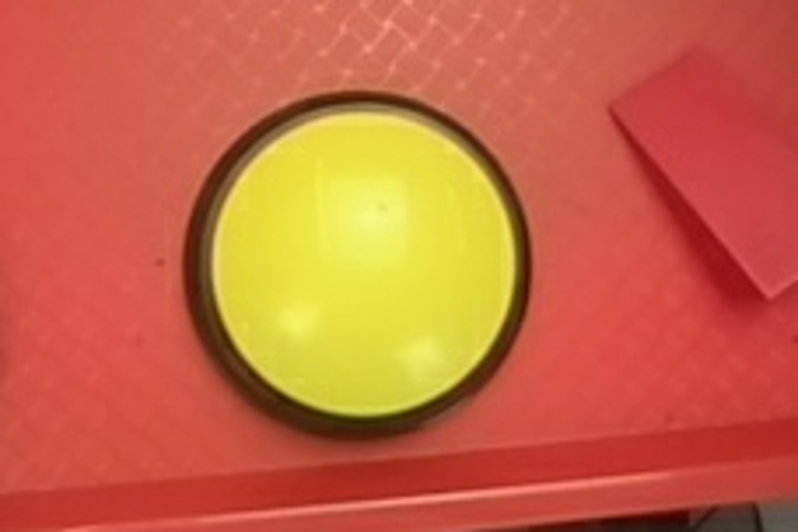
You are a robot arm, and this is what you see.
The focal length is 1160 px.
After mirroring the image top-to-bottom, which would appear higher, the small flat red block at x=740, y=166 or the yellow button at x=355, y=257?
Answer:
the yellow button
Is the part of the red tray at x=145, y=19 lost if only the right half of the frame is kept?
Answer:
yes
If your gaze crosses the photo side to side and lands on the yellow button at x=355, y=257 later than the small flat red block at x=740, y=166, which edge is it heading toward, left or right?
Answer:
left
Looking through the camera, which side of the small flat red block at x=740, y=166 does the yellow button at x=355, y=257 sit on, left or right?
Answer:
left
